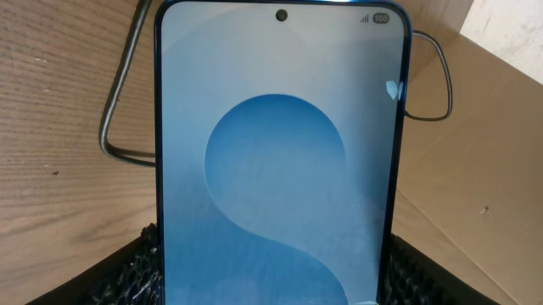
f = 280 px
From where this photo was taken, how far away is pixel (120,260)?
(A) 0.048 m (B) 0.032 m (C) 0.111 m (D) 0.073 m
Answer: D
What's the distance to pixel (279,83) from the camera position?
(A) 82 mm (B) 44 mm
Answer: A
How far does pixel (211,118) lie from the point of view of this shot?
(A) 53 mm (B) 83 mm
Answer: B
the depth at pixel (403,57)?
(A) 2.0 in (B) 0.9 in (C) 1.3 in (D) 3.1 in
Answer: D
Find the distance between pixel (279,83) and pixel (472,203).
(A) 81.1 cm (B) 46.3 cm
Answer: A
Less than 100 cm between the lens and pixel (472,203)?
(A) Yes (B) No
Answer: A
